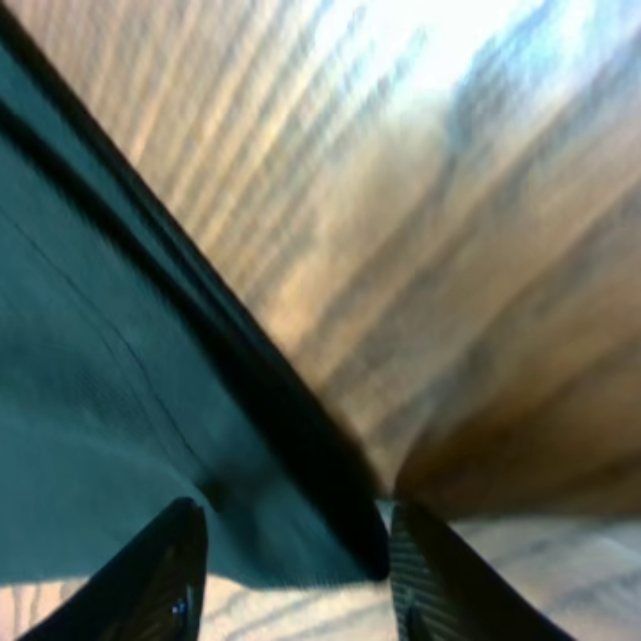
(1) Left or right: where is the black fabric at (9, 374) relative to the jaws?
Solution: Left, no doubt.
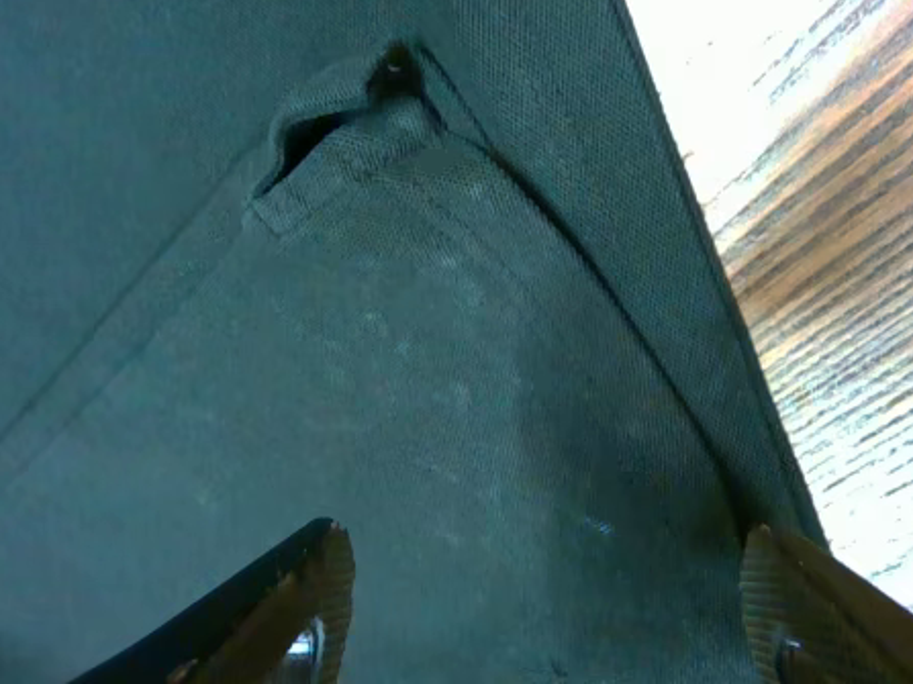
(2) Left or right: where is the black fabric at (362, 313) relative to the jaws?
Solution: Left, no doubt.
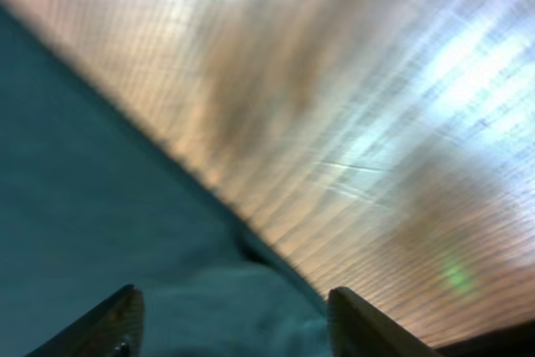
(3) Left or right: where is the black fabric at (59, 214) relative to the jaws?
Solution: Left, no doubt.
